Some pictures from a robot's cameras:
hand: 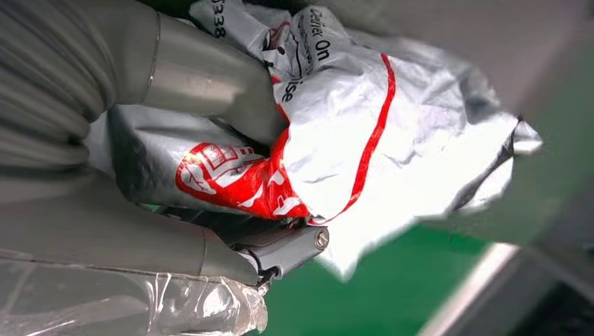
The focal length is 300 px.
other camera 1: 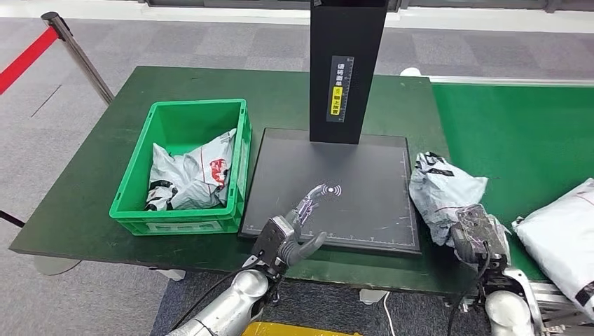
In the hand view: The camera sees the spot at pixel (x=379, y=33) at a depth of 213 millimeters.
